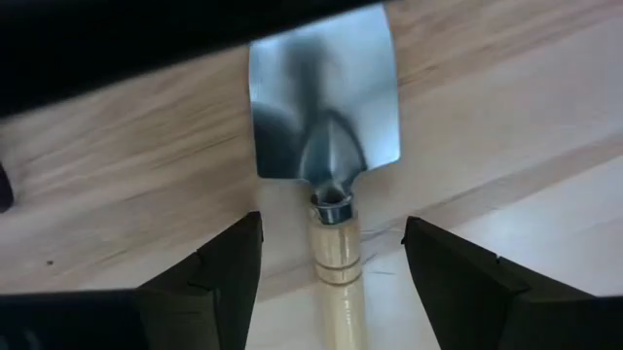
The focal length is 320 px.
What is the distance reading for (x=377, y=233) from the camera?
137 mm

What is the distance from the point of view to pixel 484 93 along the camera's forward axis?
0.114m

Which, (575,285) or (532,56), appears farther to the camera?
(575,285)

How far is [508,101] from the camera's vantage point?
0.117 meters

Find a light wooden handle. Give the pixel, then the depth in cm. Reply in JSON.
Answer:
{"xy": [337, 282], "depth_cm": 12.6}

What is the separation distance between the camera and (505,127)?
0.399ft

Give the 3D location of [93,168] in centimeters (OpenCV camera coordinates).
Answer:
(-7.7, -0.3, 10.9)

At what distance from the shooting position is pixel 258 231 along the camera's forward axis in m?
0.106

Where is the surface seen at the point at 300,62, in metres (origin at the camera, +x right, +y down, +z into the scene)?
(-0.004, -0.036, 0.099)

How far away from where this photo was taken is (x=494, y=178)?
0.132 m

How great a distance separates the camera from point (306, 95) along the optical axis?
10.3 cm

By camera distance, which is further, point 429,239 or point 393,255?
point 393,255

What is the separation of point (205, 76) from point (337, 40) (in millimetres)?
43

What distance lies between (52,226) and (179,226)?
0.046 m

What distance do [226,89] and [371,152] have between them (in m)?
0.053

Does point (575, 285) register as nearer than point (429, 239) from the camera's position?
No

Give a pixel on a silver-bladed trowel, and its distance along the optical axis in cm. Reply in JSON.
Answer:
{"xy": [326, 107], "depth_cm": 10.4}

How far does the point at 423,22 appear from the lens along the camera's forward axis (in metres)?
0.101

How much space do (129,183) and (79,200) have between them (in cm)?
2.0
